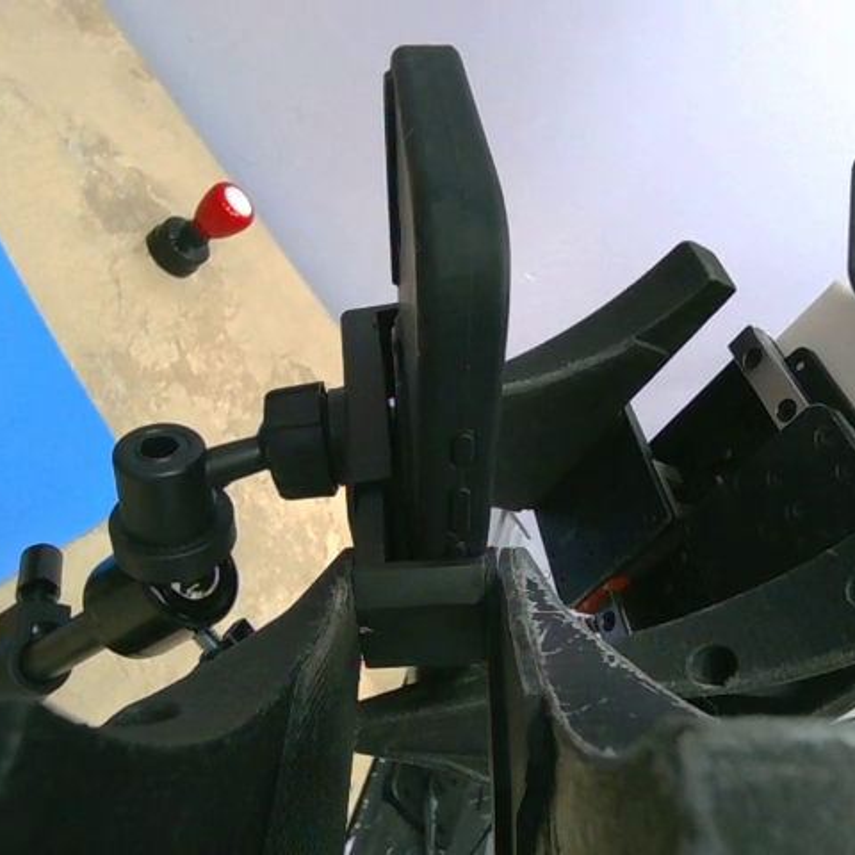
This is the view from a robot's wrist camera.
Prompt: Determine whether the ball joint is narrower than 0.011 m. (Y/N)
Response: N

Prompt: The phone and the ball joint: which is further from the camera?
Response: The ball joint

